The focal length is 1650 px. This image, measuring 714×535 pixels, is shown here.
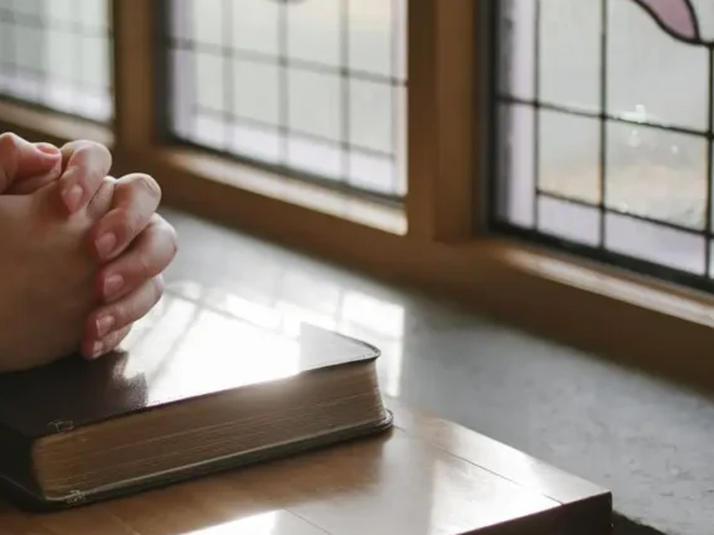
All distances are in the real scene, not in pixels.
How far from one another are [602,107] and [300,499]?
0.94 m

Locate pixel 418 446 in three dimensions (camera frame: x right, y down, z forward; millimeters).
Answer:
(39, 114, 1055)

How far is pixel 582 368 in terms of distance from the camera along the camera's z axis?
1.66 m

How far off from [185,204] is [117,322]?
1.40 meters

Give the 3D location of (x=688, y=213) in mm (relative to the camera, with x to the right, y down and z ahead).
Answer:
(337, -55, 1704)

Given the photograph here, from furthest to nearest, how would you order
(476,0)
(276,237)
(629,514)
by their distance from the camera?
(276,237) > (476,0) > (629,514)

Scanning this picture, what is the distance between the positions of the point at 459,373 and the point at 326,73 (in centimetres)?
74

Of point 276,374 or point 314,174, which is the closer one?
point 276,374

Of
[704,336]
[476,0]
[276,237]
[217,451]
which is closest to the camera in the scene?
[217,451]

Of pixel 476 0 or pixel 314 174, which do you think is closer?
pixel 476 0

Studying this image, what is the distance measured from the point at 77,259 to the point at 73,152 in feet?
0.27

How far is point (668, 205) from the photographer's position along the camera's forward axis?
173 centimetres

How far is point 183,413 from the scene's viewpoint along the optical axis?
3.22 feet

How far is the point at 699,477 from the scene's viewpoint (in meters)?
1.35

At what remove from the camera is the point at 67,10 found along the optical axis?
2990 millimetres

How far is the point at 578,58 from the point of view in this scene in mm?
1826

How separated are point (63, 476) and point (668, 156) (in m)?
0.95

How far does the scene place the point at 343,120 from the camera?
2235 mm

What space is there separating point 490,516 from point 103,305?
0.30m

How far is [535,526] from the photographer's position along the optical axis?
946 mm

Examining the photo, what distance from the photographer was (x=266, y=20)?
239cm

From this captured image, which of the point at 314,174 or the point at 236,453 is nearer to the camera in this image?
the point at 236,453

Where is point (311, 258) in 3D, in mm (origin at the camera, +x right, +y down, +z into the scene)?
(-59, -12, 2155)
